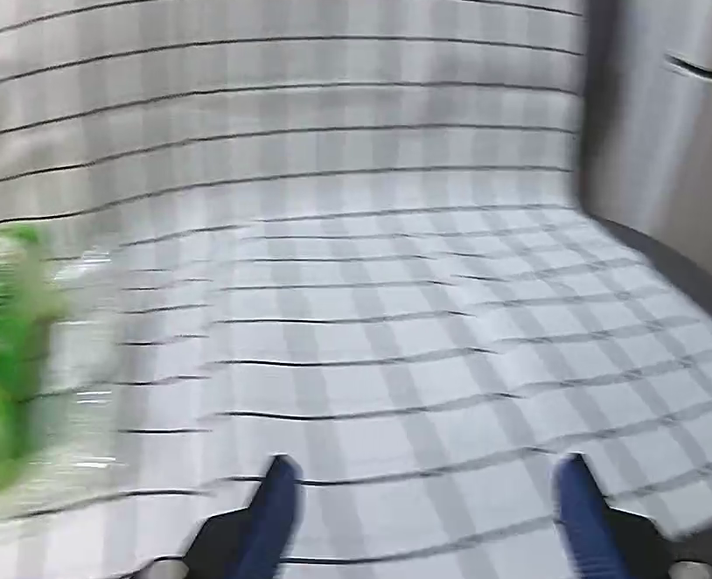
Prompt: Which is further into the scene, the spot at (272, 441) or the spot at (385, 2)?
A) the spot at (272, 441) B) the spot at (385, 2)
Response: B) the spot at (385, 2)

Prompt: Find the distance between the spot at (537, 20) and the camera.
A) 1010 mm B) 427 mm C) 657 mm D) 277 mm
Response: B) 427 mm

Prompt: how much behind the spot at (196, 491) is the spot at (677, 268)
A) 70 mm B) 192 mm C) 116 mm
Response: B) 192 mm

Prompt: What's the distance from my viewpoint to the spot at (283, 375)?
A) 1439 mm B) 829 mm C) 477 mm D) 275 mm
Response: D) 275 mm

Prompt: Less than 100 mm from the camera: is that where the spot at (13, 442) is?
A) No B) Yes
Response: A) No

Prompt: The spot at (385, 2) from the spot at (196, 491), distance?
A) 377 mm B) 184 mm C) 264 mm D) 128 mm
Response: A) 377 mm

